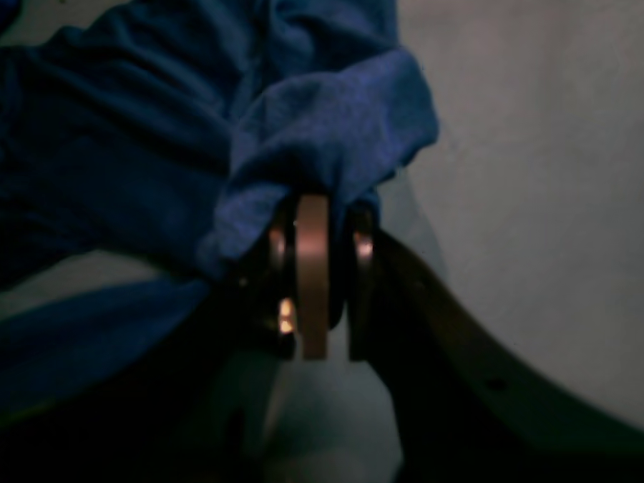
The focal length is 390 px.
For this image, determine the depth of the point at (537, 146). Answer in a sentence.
The depth is 18.9 cm.

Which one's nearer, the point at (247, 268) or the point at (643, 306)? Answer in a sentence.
It looks like the point at (247, 268) is nearer.

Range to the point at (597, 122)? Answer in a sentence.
I'd estimate 17.8 cm.

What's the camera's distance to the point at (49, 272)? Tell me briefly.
Roughly 32.9 cm from the viewpoint.

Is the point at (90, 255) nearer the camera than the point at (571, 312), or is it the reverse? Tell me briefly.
The point at (571, 312).

